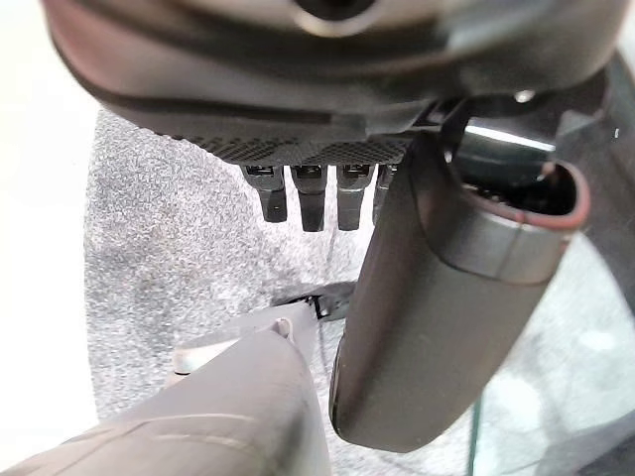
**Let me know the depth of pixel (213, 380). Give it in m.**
about 0.165 m

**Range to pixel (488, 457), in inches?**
about 20.7 in

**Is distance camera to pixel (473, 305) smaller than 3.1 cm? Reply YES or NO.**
NO

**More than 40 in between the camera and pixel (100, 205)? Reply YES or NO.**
NO

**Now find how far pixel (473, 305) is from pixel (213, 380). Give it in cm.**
about 15.7 cm

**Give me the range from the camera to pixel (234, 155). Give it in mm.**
about 87 mm

